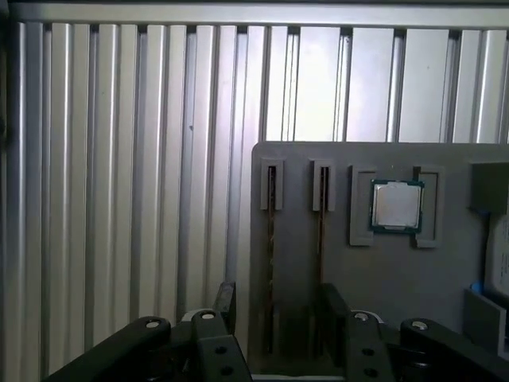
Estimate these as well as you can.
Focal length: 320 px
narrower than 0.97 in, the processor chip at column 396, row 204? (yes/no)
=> No
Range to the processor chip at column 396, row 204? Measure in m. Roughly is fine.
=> Roughly 0.22 m.
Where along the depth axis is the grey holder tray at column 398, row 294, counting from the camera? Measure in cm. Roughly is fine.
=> It's 24 cm away.
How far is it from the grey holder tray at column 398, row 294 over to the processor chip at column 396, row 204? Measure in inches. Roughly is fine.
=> Just about 3 in.
